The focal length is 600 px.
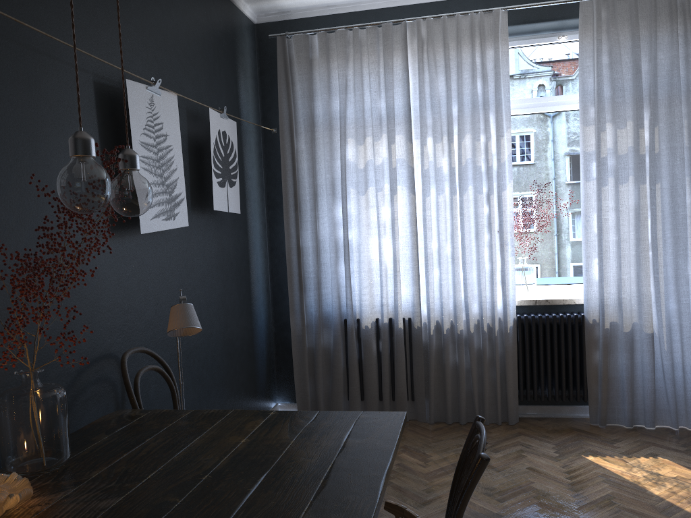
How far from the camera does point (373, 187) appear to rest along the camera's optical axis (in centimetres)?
422

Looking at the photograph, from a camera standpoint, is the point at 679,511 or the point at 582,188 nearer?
the point at 679,511

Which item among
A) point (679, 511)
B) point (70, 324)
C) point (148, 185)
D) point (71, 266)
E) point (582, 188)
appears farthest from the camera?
point (582, 188)

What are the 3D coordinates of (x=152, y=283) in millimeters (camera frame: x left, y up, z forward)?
(923, -72, 2866)

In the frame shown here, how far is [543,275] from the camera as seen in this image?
437 cm

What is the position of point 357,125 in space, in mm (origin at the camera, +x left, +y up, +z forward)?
(-82, 999, 4166)

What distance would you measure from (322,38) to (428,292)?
6.28 ft

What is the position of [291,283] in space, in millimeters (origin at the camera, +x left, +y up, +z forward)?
(394, -109, 4336)

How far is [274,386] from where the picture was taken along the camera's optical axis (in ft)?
15.1

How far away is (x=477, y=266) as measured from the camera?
4.07 m

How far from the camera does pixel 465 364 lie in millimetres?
4142

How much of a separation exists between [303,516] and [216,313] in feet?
7.72

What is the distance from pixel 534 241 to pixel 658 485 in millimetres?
1873

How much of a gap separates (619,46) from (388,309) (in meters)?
2.27

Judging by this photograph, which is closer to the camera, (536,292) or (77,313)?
(77,313)

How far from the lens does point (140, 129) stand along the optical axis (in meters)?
2.63

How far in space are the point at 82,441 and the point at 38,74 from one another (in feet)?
4.25

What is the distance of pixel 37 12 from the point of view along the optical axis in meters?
2.15

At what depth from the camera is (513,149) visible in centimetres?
435

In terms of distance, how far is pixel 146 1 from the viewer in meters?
2.90

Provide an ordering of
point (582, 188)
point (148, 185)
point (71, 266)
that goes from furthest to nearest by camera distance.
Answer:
point (582, 188), point (71, 266), point (148, 185)

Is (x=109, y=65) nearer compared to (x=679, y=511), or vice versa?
(x=109, y=65)

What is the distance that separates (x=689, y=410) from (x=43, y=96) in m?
3.97
